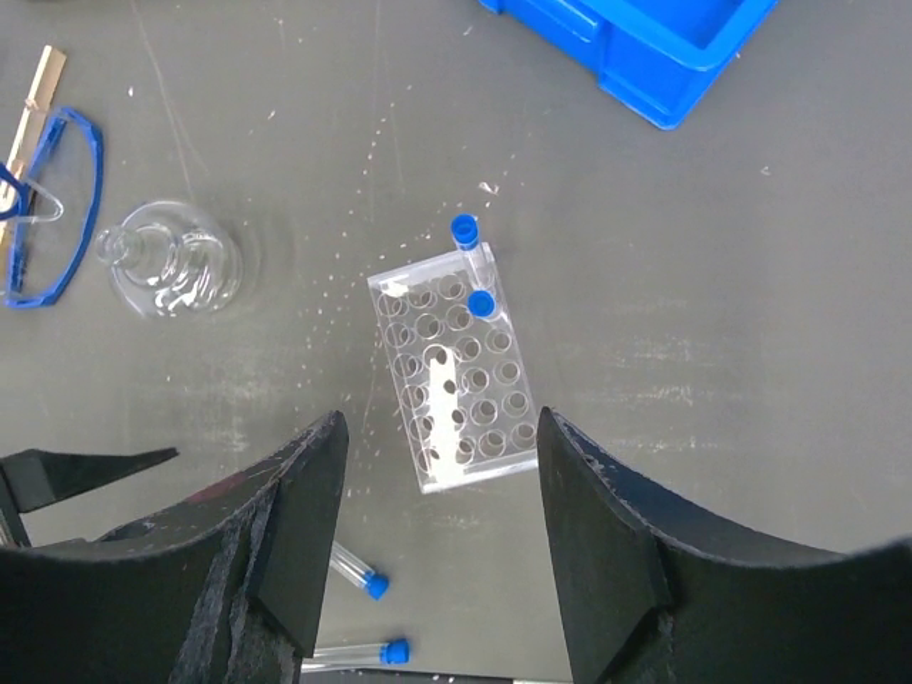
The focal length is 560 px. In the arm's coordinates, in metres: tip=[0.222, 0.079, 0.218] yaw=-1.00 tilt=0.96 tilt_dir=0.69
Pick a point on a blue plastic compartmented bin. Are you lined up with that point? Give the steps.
Blue plastic compartmented bin: at (657, 53)
Going straight down, the gripper lands at: (503, 405)
Error right in the picture ≈ 0.085 m
Error up in the picture ≈ 0.179 m
Picture right, in the arm's axes = (cos(yaw), sin(yaw)) = (cos(-1.00), sin(-1.00)) = (0.540, -0.841)
Picture up, in the arm's axes = (-sin(yaw), cos(yaw)) = (0.841, 0.540)
Move = error right · picture right + error up · picture up = 0.085 · (0.540, -0.841) + 0.179 · (0.841, 0.540) = (0.196, 0.025) m
Target = tip + move = (0.222, 0.079) + (0.196, 0.025) = (0.418, 0.104) m
Distance to move = √(0.196² + 0.025²) = 0.198 m
Lined up (within 0.02 m)? 0.198 ≥ 0.02, so no
